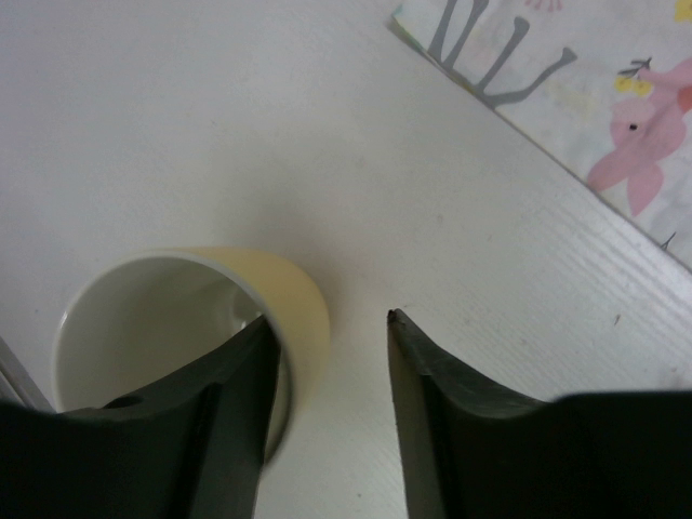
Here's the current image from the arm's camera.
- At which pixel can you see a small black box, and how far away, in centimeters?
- I don't see a small black box.
